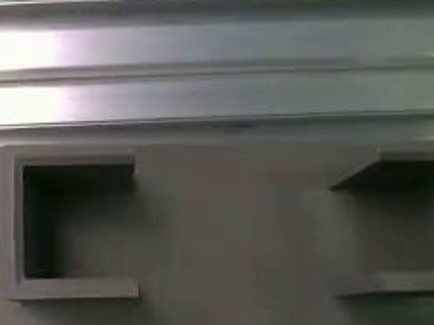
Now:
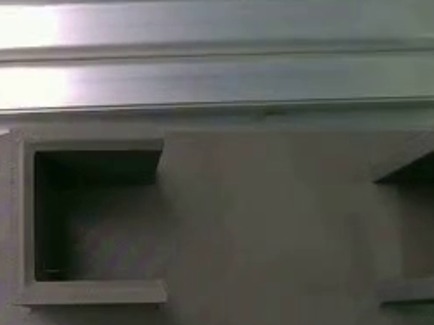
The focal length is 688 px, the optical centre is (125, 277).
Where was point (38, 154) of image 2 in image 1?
[27, 168]
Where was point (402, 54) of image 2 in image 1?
[356, 73]
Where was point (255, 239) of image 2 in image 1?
[223, 240]
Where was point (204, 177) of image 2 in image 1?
[178, 185]
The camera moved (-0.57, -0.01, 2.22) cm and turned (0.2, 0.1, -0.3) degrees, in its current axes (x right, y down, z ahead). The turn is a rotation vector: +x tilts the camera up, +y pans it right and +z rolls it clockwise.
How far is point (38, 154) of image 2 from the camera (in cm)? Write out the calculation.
In image 1: (27, 168)
Lens distortion: small
Without the rotation = (27, 168) rotated by (-0.2, -0.1, 0.3) degrees = (26, 170)
Disparity in y = 170 − 154 = 16 px
Pixels from centre = 170 − 277 = -107 px
Depth = (focal length × move down − pixels from centre × move ahead) / disparity = (688 × (-0.01) − (-107) × 2.22) / 16 = (-6.88 − (-237.54)) / 16 = 230.66 / 16 = 14.4 cm
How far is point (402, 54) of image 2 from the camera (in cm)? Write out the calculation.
In image 1: (356, 73)
Lens distortion: small
Without the rotation = (356, 73) rotated by (-0.2, -0.1, 0.3) degrees = (355, 77)
Disparity in x = 355 − 402 = -47 px
Pixels from centre = 355 − 125 = 230 px
Depth = (focal length × move right − pixels from centre × move ahead) / disparity = (688 × (-0.57) − 230 × 2.22) / (-47) = (-392.16 − 510.6) / (-47) = -902.76 / (-47) = 19.2 cm
